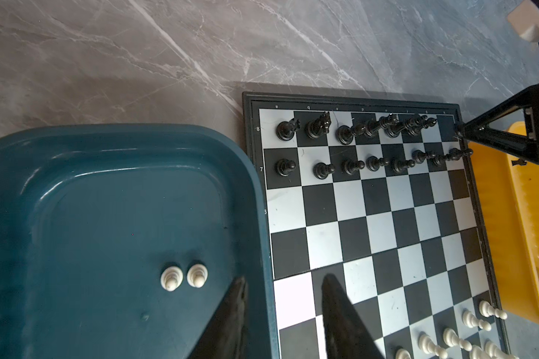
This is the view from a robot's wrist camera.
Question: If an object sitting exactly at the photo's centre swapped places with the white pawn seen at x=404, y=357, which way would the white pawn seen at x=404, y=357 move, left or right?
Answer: Left

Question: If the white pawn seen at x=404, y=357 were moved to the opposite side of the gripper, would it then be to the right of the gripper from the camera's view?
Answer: No

